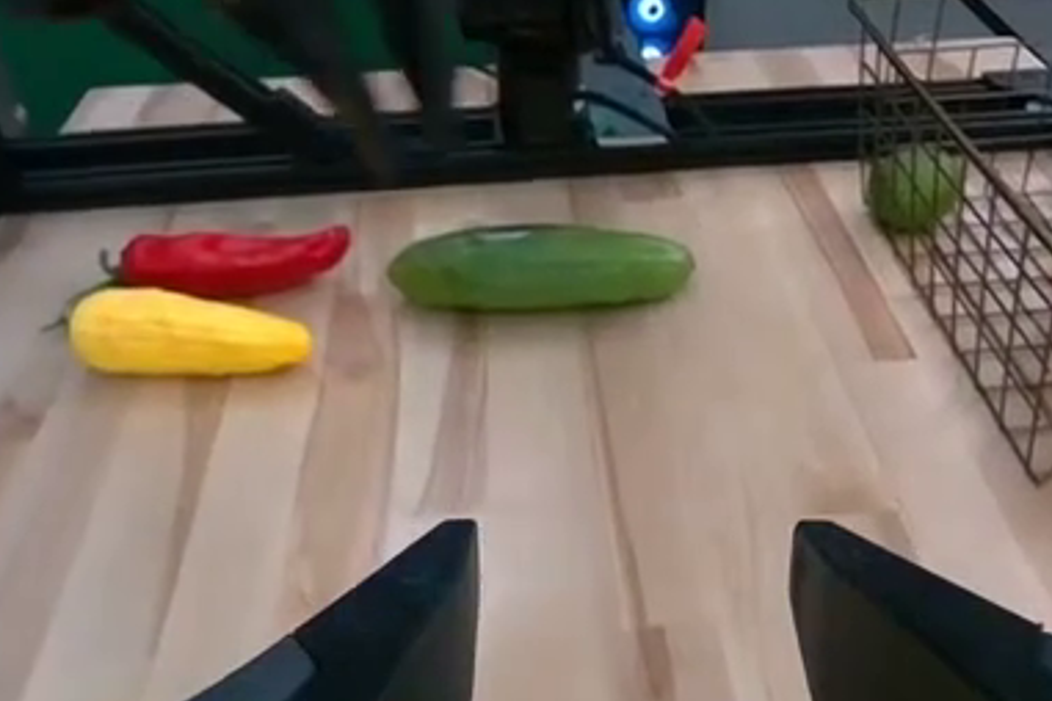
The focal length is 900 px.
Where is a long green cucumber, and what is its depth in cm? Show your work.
Location: (539, 263)
Endpoints: (387, 269), (694, 269)
Apparent size = 694 − 387 = 307 px
True size ≈ 16.5 cm
Depth = focal length × true size / apparent size = 900 × 16.5 / 307 = 48.4 cm
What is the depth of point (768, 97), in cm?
63.7
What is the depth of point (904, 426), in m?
0.424
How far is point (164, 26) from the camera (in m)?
0.514
